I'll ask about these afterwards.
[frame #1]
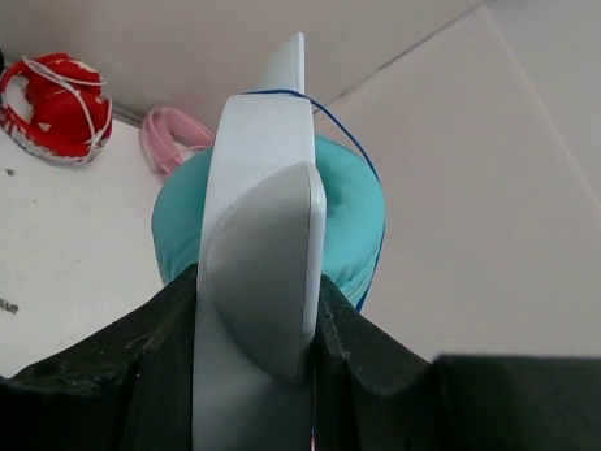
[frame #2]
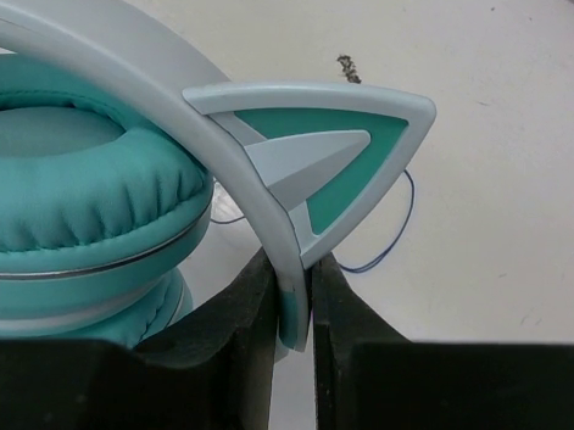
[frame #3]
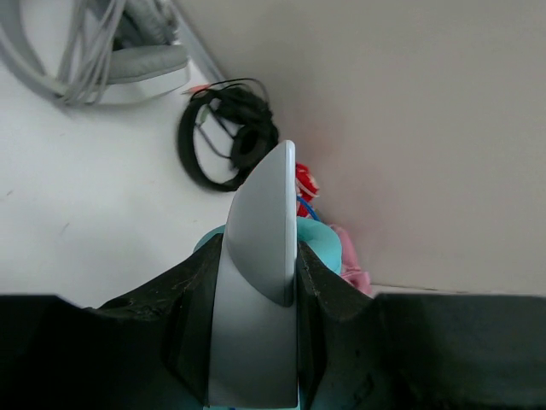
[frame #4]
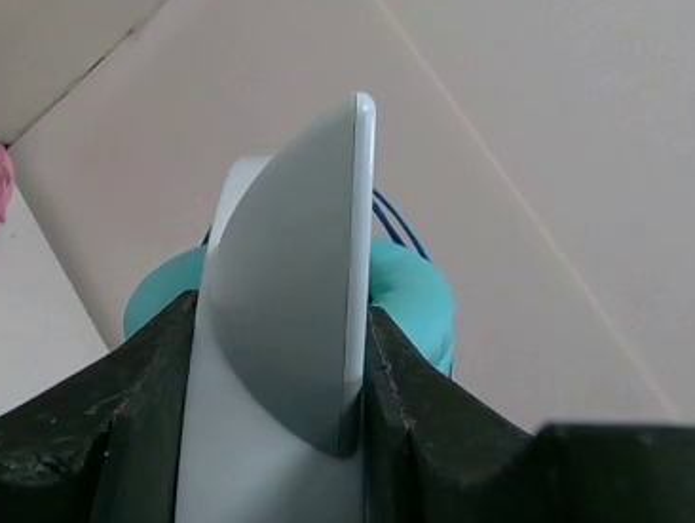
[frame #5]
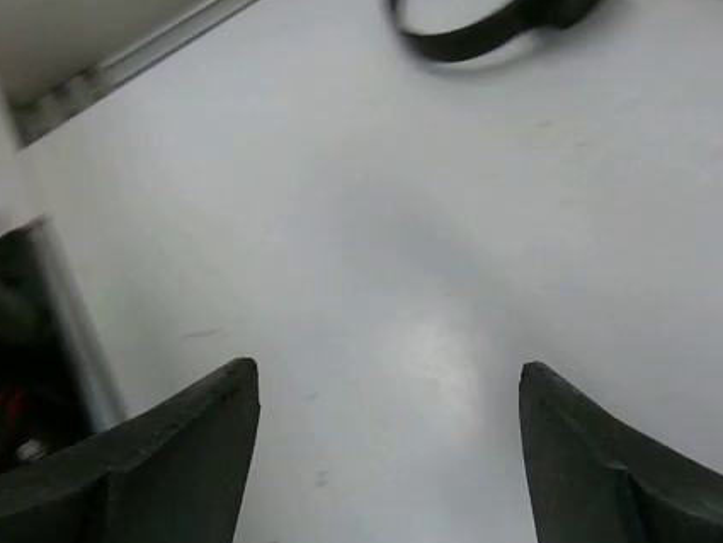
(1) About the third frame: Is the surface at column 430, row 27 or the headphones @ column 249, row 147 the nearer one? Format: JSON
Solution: {"value": "surface at column 430, row 27"}
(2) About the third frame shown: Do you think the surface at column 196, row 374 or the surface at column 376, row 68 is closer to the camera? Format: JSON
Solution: {"value": "surface at column 196, row 374"}
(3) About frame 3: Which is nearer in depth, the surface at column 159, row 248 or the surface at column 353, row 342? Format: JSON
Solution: {"value": "surface at column 353, row 342"}
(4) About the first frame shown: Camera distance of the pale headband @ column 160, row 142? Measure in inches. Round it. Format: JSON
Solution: {"value_in": 31}
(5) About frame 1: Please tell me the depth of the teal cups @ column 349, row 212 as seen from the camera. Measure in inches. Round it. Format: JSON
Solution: {"value_in": 6}
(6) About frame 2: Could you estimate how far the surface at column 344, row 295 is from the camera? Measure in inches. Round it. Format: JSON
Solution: {"value_in": 4}
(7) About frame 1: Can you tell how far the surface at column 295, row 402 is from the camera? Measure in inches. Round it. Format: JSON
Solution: {"value_in": 5}
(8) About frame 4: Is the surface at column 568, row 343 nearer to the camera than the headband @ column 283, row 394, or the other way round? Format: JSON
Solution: {"value": "headband @ column 283, row 394"}
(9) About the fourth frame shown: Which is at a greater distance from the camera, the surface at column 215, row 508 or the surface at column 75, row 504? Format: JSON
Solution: {"value": "surface at column 215, row 508"}
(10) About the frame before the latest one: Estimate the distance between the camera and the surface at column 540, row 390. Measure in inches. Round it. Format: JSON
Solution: {"value_in": 32}
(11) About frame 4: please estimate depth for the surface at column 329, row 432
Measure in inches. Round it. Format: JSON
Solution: {"value_in": 5}
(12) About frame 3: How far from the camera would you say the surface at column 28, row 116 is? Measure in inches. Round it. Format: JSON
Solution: {"value_in": 14}
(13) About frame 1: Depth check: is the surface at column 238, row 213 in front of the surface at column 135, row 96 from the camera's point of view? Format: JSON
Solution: {"value": true}
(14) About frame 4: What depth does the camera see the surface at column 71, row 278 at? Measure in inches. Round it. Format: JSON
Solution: {"value_in": 40}
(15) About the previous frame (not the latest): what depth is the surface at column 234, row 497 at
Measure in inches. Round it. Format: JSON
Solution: {"value_in": 4}
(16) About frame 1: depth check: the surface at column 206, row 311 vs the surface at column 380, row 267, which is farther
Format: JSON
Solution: {"value": "surface at column 380, row 267"}
